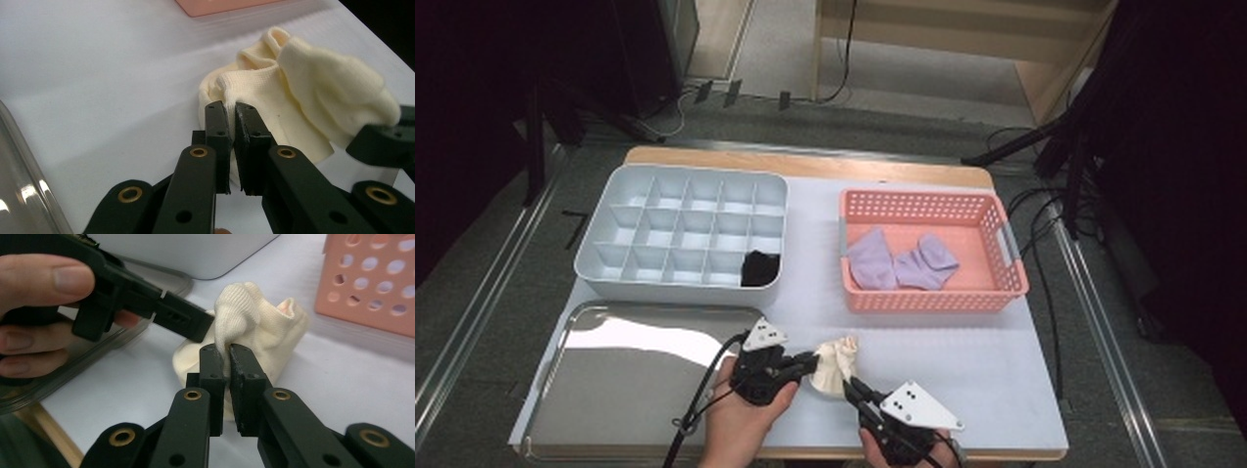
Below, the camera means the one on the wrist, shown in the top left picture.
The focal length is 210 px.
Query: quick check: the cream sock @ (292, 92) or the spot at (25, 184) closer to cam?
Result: It's the spot at (25, 184).
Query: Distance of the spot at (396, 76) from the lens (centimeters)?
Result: It's 28.9 centimeters away.
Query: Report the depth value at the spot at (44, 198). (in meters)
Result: Looks like 0.086 meters.
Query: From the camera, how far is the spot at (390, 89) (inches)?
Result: Depth: 10.4 inches.
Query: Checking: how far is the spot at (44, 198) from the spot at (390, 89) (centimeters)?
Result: My estimate is 35.3 centimeters.
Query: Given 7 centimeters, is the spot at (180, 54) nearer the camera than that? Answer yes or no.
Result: No
